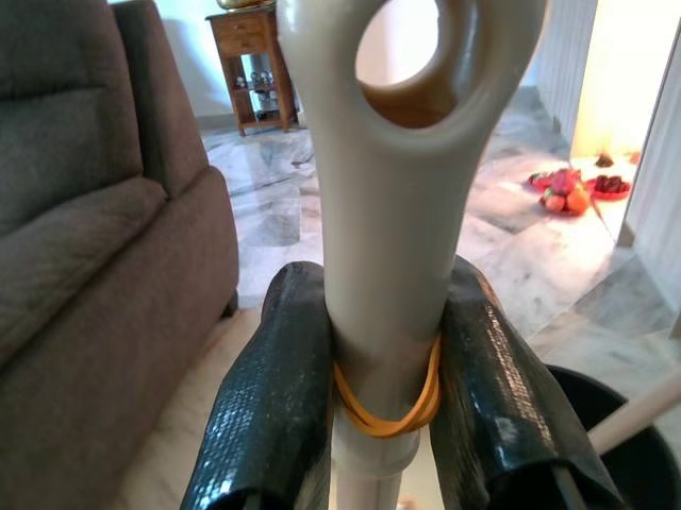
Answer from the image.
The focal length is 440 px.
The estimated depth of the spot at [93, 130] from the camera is 833 mm.
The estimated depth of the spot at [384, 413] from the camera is 80 mm.
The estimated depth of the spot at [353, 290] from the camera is 66 mm.
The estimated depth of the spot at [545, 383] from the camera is 64 mm.
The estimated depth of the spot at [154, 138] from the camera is 935 mm.
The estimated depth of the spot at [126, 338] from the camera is 816 mm.
